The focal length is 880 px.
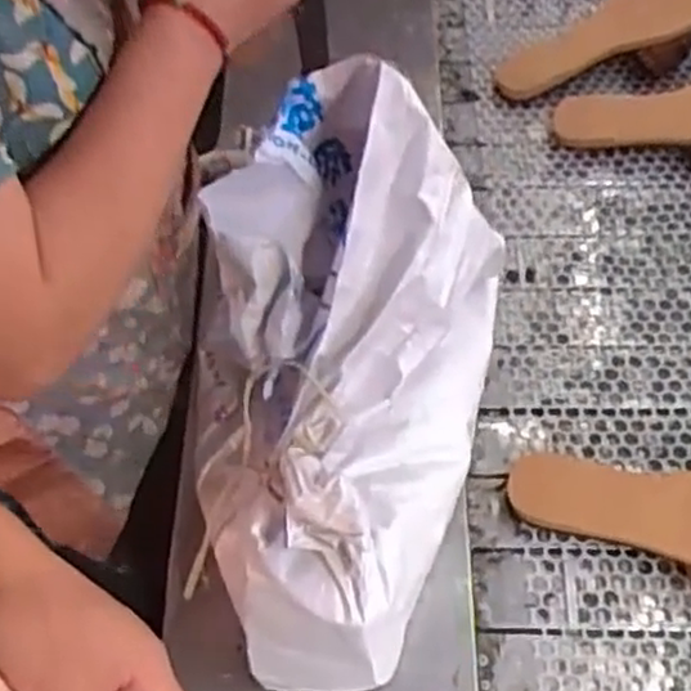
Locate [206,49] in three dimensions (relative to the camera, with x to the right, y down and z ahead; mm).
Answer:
(-80, -170, 519)

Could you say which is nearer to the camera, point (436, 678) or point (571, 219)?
point (436, 678)

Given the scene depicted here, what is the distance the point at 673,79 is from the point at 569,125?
143 mm

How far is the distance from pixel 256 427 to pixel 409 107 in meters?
0.258

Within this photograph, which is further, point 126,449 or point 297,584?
point 126,449

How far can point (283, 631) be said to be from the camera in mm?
587

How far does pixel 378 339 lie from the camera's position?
0.615 meters

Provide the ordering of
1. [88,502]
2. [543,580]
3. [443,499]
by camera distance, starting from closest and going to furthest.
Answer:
[443,499], [543,580], [88,502]

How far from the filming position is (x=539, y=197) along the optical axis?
0.923 meters

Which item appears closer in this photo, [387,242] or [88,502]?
[387,242]

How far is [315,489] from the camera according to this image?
576mm

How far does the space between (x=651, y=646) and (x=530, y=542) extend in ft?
0.392

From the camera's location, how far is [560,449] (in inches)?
29.87

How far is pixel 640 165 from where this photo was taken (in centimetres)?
92.8

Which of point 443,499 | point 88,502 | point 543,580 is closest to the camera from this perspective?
point 443,499

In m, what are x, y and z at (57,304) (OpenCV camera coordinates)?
(-0.157, -0.022, 0.482)

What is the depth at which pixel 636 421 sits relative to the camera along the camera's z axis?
2.524 feet

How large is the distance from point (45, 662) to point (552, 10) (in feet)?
3.254

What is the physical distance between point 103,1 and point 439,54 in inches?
22.98

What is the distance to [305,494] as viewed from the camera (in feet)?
1.888

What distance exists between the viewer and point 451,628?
0.659 meters

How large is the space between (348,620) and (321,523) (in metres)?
0.065

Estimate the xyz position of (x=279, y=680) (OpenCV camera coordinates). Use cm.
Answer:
(-4.7, 24.1, 61.9)
